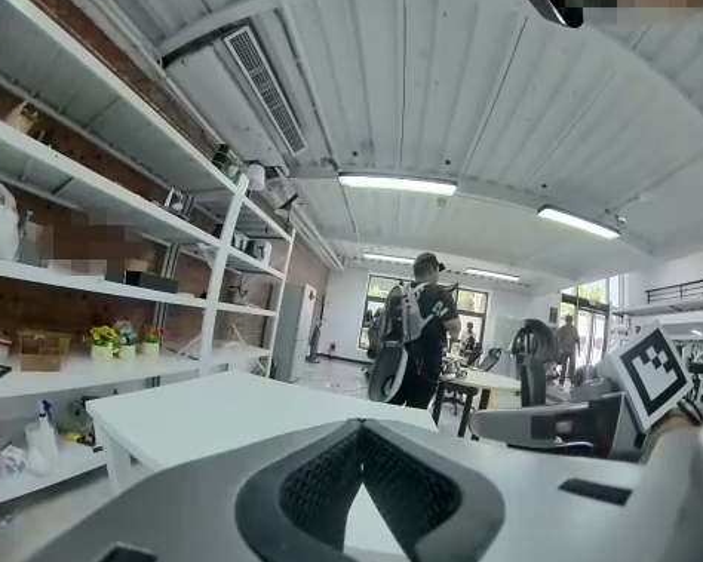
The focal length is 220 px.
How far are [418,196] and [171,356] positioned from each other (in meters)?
3.290

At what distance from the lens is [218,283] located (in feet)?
4.847

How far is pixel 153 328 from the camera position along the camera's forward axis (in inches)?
47.33

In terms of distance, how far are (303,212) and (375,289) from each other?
2.942 m

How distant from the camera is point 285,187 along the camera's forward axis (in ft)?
9.153

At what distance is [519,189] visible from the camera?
89.69 inches

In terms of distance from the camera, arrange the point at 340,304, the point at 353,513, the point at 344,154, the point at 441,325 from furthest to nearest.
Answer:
the point at 340,304, the point at 344,154, the point at 441,325, the point at 353,513

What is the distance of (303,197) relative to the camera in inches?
141.65

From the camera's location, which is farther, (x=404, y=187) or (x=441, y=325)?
(x=404, y=187)

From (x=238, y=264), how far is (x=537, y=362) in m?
2.422

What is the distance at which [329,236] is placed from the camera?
15.128ft

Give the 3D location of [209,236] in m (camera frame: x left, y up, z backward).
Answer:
(0.937, 0.315, -1.360)

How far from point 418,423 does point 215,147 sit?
2.797m

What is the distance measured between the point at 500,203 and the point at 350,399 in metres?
2.741

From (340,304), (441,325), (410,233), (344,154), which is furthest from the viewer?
(340,304)

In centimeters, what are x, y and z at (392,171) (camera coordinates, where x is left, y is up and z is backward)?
(-48.5, 135.0, -261.3)

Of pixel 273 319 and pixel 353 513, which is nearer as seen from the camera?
pixel 353 513

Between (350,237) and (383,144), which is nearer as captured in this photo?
(383,144)

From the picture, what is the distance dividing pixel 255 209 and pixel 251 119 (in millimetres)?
822

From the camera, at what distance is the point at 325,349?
537.6 cm

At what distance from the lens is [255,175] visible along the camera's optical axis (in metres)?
1.823

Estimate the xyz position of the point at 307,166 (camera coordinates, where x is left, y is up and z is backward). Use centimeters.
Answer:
(56.2, 148.2, -276.2)

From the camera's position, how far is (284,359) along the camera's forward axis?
309.5 cm
